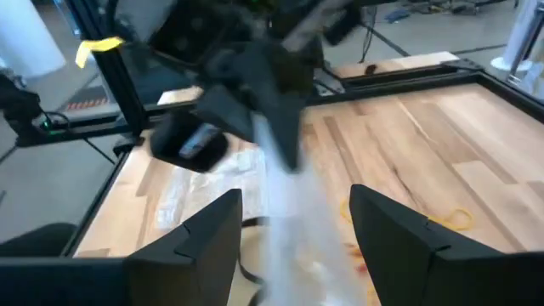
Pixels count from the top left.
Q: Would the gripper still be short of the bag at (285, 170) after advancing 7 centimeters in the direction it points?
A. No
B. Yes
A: A. No
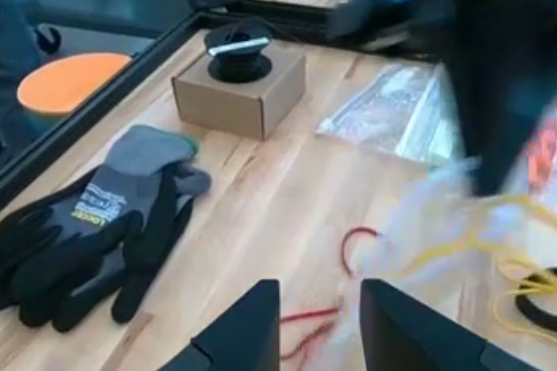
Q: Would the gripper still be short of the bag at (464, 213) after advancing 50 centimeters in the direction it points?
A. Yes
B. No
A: B. No
